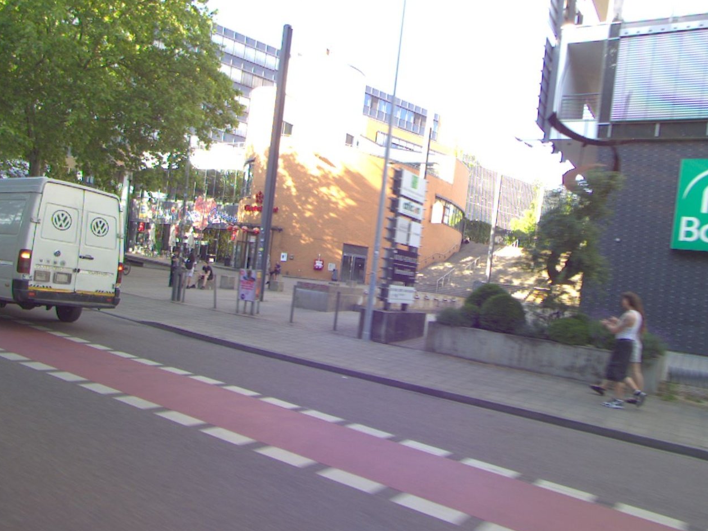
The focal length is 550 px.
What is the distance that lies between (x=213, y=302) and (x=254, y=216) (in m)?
29.2

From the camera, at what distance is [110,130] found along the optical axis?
28676 millimetres

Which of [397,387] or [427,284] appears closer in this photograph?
[397,387]

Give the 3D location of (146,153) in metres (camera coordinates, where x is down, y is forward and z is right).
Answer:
(-5.12, 27.18, -9.85)

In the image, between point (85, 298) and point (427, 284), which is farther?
point (427, 284)

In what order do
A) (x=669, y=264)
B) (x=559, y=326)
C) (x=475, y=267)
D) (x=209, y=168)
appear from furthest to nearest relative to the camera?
(x=209, y=168) → (x=475, y=267) → (x=669, y=264) → (x=559, y=326)

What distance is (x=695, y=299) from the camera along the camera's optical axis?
15952 millimetres

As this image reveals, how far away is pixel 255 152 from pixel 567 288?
40.2 meters

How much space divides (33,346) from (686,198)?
16764mm

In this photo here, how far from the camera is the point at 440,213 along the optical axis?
52921 millimetres

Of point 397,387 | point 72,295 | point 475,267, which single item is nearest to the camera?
point 397,387

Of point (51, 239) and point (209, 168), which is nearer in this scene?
point (51, 239)

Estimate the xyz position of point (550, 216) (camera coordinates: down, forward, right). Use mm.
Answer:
(-969, 11276, 4057)

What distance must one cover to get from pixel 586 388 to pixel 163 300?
43.3 feet

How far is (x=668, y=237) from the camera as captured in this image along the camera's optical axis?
16.5 metres

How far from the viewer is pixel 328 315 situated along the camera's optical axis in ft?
57.9

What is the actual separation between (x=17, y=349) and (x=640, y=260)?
1629 cm

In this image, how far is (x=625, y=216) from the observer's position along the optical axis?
17.2 m

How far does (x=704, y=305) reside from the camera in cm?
1579

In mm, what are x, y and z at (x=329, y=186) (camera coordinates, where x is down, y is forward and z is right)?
(-6310, 46719, -1965)

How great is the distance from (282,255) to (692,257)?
34.2m

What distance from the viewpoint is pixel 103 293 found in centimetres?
1044

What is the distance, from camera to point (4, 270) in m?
9.93
